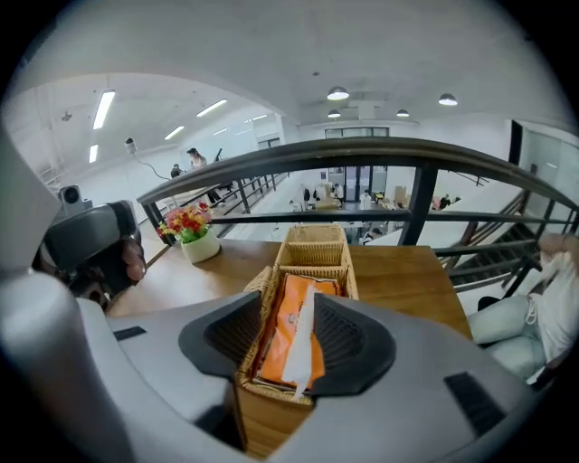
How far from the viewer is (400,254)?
30.6cm

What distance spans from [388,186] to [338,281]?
9199 mm

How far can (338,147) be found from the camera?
30.8 cm

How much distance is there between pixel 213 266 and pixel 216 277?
2.26 inches

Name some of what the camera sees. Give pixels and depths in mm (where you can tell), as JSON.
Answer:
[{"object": "white tissue", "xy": [307, 325]}, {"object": "orange pack", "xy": [276, 339], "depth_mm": 139}, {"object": "holder", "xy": [314, 244], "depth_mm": 279}]

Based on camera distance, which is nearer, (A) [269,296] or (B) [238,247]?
(A) [269,296]

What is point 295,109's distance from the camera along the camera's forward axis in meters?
4.602

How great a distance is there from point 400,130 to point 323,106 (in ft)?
13.543

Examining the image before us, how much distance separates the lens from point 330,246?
272 mm

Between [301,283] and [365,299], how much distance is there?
152mm

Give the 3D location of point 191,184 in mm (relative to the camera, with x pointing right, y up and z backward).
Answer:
(-413, 185, -497)

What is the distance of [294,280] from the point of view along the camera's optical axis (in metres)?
0.210

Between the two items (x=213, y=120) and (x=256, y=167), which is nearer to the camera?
(x=256, y=167)

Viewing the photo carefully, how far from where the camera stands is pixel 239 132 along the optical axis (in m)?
4.426

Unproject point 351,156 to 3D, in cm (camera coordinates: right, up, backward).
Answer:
(16.5, 18.6, -31.2)

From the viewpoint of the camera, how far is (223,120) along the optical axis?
4.176m

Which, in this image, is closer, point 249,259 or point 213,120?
point 249,259

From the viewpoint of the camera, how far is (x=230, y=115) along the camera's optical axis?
405.8 cm
